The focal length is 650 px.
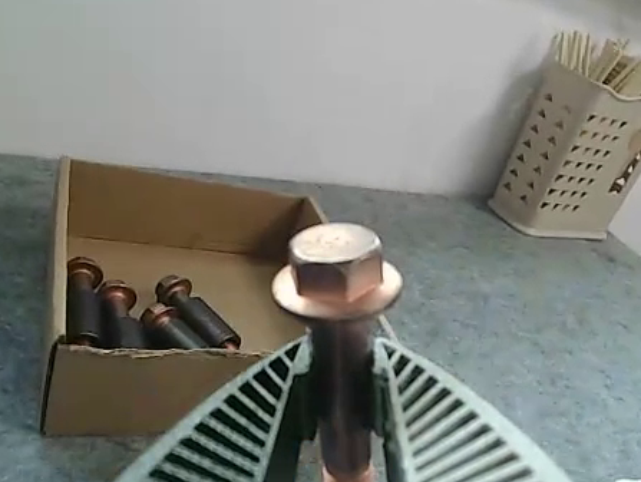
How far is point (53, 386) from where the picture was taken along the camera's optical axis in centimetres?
25.7

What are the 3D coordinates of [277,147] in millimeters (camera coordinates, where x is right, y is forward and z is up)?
(-37, 564, 81)

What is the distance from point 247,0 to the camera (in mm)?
487

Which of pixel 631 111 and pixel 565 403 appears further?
pixel 631 111

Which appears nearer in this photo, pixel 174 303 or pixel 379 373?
pixel 379 373

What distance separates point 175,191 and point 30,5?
0.495 feet

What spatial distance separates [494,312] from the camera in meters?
0.495

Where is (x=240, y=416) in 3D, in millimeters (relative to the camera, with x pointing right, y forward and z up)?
(-13, 105, -28)

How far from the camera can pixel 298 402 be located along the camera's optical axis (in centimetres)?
11.6

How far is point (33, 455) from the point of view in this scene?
0.258 meters

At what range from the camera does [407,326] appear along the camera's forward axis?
0.430 m

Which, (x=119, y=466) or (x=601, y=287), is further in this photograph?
(x=601, y=287)

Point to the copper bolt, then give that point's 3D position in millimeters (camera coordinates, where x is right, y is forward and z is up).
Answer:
(343, 408), at (4, 118, -31)

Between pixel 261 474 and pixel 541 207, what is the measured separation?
0.655 metres

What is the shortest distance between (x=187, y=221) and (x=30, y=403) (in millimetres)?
161

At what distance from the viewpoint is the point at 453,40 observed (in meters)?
0.596

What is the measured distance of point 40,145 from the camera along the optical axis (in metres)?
0.470

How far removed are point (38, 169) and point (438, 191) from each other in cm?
39.6
